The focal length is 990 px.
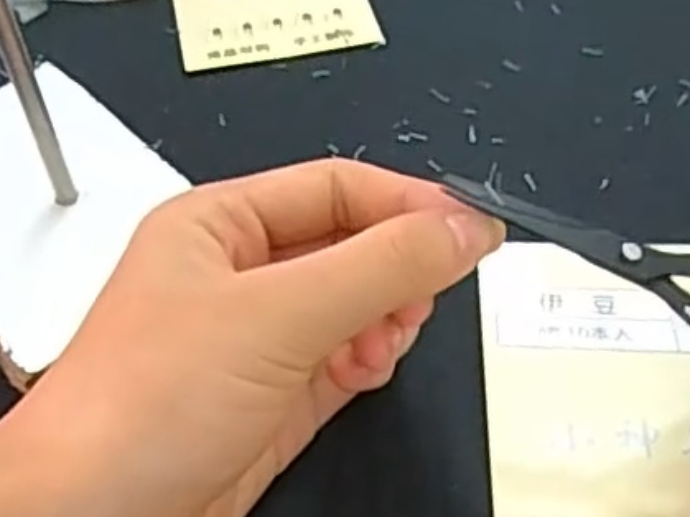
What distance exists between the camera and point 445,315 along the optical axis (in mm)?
269

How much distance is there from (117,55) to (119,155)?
0.07m

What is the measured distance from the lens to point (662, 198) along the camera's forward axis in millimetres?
293

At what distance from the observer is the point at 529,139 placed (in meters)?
0.31

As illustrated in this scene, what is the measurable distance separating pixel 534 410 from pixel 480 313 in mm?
32

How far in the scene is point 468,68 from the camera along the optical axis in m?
0.33

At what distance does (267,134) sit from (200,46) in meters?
0.05

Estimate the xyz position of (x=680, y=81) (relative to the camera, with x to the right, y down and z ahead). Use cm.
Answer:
(11.0, -5.8, 32.7)

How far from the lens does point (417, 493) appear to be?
234 mm

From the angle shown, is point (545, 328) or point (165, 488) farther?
point (545, 328)

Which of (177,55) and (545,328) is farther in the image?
(177,55)

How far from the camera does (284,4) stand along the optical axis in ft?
1.17

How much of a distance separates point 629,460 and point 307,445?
3.00 inches

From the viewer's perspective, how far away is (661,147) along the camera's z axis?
30.9 cm

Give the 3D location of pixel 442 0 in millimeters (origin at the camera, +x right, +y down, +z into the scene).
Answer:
(35, -94, 357)

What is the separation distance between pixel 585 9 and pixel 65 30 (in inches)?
7.39

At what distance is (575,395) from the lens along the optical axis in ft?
0.82

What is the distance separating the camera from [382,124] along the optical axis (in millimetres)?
317

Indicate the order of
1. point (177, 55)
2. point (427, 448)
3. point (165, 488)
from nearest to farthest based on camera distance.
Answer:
point (165, 488) < point (427, 448) < point (177, 55)

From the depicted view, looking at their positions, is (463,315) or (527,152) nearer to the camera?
(463,315)

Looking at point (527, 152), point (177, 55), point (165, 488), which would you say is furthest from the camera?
point (177, 55)

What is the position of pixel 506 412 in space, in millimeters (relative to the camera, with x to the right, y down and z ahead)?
(40, 38, 248)

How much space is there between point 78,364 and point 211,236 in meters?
0.04
